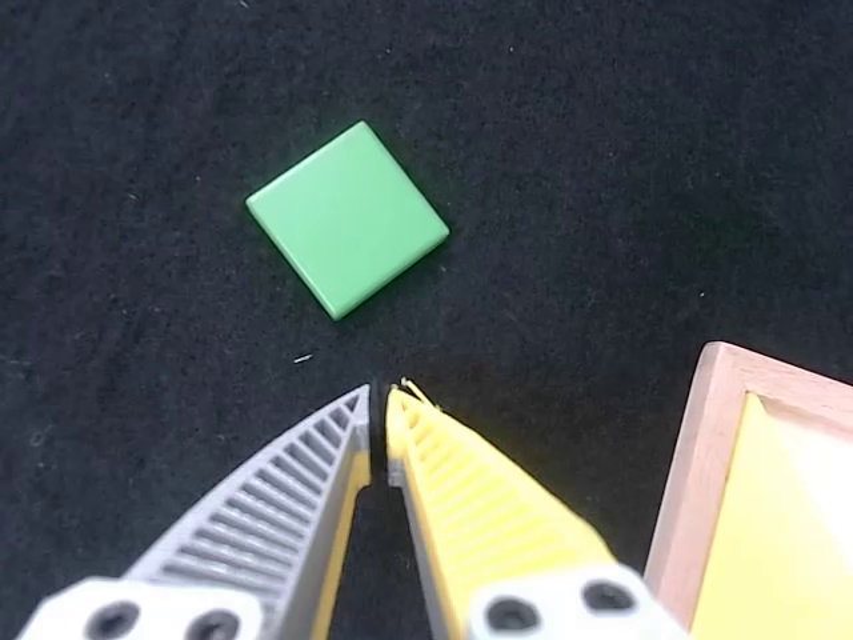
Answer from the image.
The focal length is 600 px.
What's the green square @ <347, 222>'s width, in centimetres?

about 3.5 centimetres

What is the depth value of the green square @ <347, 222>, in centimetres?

about 14.4 centimetres

